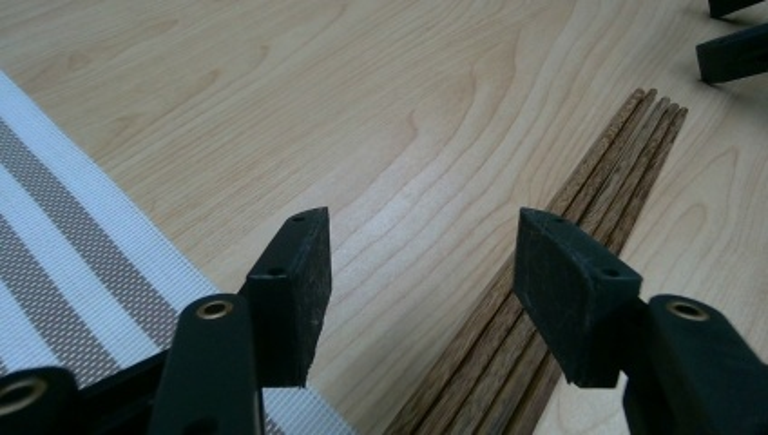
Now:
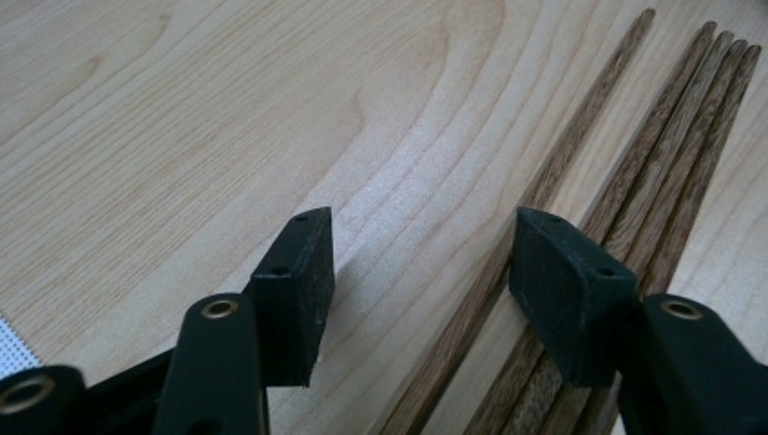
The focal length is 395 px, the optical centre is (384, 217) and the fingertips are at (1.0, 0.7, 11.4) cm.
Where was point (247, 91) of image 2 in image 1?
[330, 105]
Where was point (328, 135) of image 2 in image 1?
[393, 138]
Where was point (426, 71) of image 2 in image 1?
[460, 103]
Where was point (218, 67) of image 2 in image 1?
[308, 86]
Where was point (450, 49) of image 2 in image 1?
[476, 90]
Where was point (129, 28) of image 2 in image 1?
[238, 52]
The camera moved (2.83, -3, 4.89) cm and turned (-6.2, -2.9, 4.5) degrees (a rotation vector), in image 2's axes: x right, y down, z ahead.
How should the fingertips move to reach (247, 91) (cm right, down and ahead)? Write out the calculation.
In image 1: (330, 105)
Lens distortion: small
Corrected for the turn = (330, 105) rotated by (6.2, 2.9, -4.5) degrees = (338, 62)
Disparity in x = 338 - 247 = 91 px
Pixels from centre = 338 - 384 = -46 px
Depth = (focal length × move right - pixels from centre × move ahead) / disparity = (395 × 2.83 - (-46) × 4.89) / 91 = (1117.85 - (-224.94)) / 91 = 1342.79 / 91 = 14.8 cm
Right of the camera = (x - centre x) × depth / focal length = (247 - 384) × 14.8 / 395 = -5.1 cm
Down from the camera = (y - centre y) × depth / focal length = (91 - 217) × 14.8 / 395 = -4.7 cm
Offset = (right, down, depth) - fingertips = (-5.1, -4.7, 14.8) - (1.0, 0.7, 11.4) = (-6.1, -5.4, 3.4) cm
Between the fingers? no
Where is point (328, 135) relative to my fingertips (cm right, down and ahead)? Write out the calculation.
In image 1: (393, 138)
Lens distortion: small
Corrected for the turn = (393, 138) rotated by (6.2, 2.9, -4.5) degrees = (405, 91)
Disparity in x = 405 - 328 = 77 px
Pixels from centre = 405 - 384 = 21 px
Depth = (focal length × move right - pixels from centre × move ahead) / disparity = (395 × 2.83 - 21 × 4.89) / 77 = (1117.85 - 102.69) / 77 = 1015.16 / 77 = 13.2 cm
Right of the camera = (x - centre x) × depth / focal length = (328 - 384) × 13.2 / 395 = -1.9 cm
Down from the camera = (y - centre y) × depth / focal length = (135 - 217) × 13.2 / 395 = -2.7 cm
Offset = (right, down, depth) - fingertips = (-1.9, -2.7, 13.2) - (1.0, 0.7, 11.4) = (-2.9, -3.4, 1.8) cm
Between the fingers? no
